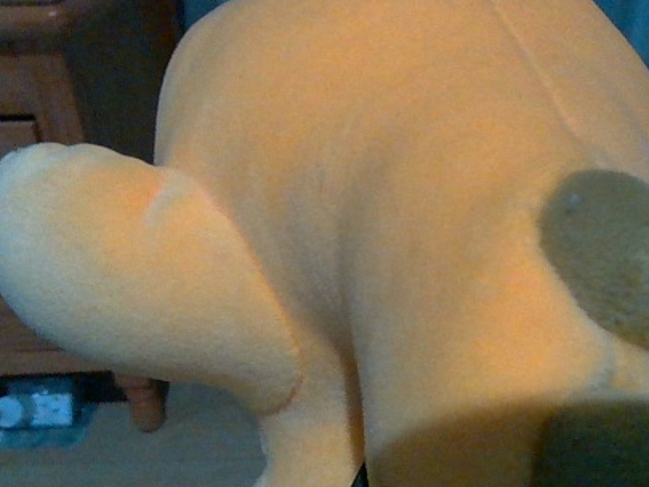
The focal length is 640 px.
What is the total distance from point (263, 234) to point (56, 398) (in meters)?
0.84

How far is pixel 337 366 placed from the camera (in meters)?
0.11

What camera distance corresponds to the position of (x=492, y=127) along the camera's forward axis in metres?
0.08

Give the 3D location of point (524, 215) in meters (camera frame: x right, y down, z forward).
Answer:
(0.021, -0.003, 0.065)

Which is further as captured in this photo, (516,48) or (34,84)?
(34,84)

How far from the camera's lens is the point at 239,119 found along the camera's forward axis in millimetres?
112

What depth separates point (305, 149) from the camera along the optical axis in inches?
3.90

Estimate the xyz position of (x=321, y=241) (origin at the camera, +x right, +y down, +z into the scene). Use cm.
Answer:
(0.0, 0.0, 9.4)

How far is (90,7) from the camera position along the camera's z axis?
0.61m

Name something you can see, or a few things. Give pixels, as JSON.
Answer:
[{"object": "orange plush toy", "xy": [430, 178]}]

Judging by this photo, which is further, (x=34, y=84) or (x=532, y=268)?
(x=34, y=84)

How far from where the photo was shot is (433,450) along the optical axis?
0.07 meters

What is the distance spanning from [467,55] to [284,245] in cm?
4.1

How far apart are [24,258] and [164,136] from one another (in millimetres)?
35

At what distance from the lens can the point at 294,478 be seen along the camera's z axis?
11.2cm

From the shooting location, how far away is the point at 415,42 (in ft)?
0.32

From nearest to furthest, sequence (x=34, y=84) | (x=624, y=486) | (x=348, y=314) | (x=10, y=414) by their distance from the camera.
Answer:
(x=624, y=486), (x=348, y=314), (x=34, y=84), (x=10, y=414)

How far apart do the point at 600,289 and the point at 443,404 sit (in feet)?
0.07
